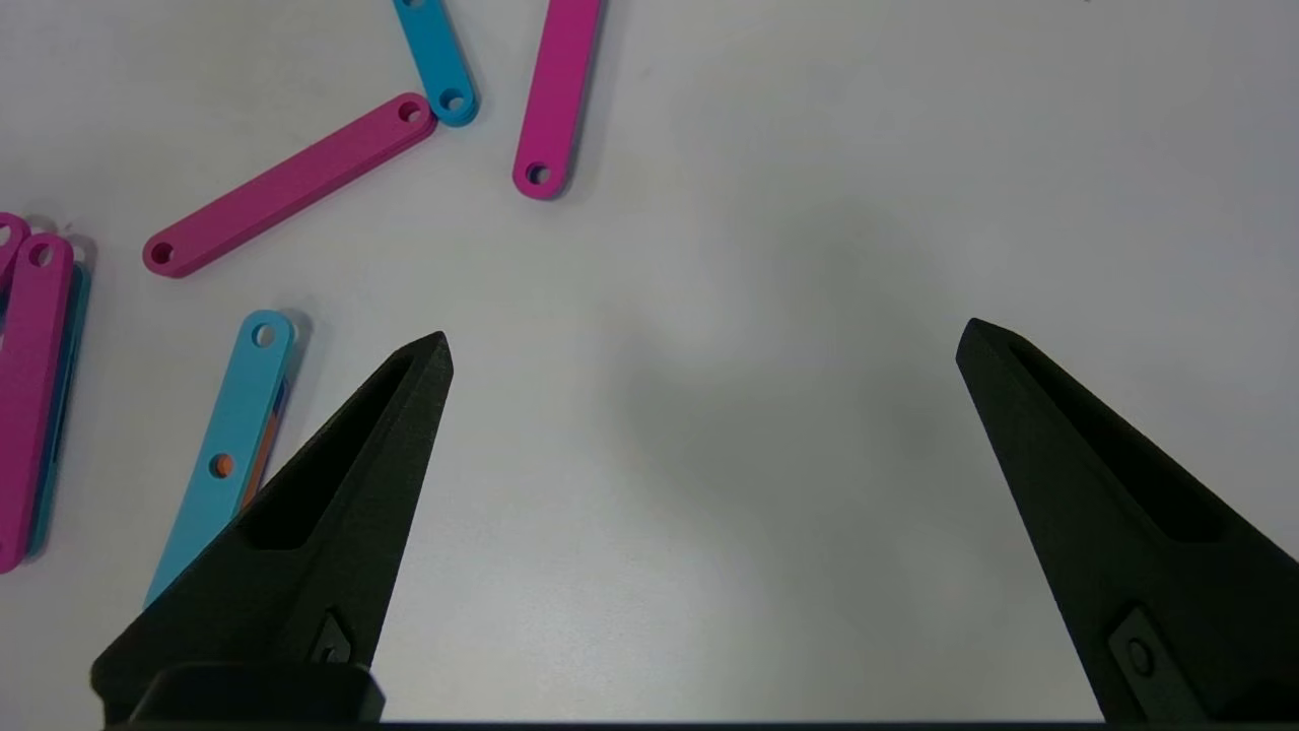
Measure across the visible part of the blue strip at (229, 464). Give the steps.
Real size: about 2.0 cm
Edges: (199, 454), (249, 472)
Size in pixels = sqrt((249 - 199)^2 + (472 - 454)^2) = 53 px
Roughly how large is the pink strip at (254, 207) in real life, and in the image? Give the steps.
Real size: about 12.7 cm
Edges: (148, 268), (429, 107)
Size in pixels = sqrt((429 - 148)^2 + (268 - 107)^2) = 324 px
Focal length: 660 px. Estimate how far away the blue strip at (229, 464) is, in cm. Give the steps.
Distance from the camera = focal length * real size / size in pixels = 660 * 2.0 / 53 = 24.9 cm
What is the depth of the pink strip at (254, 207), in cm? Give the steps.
Distance from the camera = focal length * real size / size in pixels = 660 * 12.7 / 324 = 25.9 cm
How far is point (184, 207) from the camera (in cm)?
27.0
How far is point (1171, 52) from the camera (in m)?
0.262
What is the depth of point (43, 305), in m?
0.252
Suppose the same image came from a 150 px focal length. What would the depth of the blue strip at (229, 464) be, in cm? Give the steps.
Distance from the camera = focal length * real size / size in pixels = 150 * 2.0 / 53 = 5.7 cm
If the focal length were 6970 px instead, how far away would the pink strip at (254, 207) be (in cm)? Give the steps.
Distance from the camera = focal length * real size / size in pixels = 6970 * 12.7 / 324 = 273.2 cm
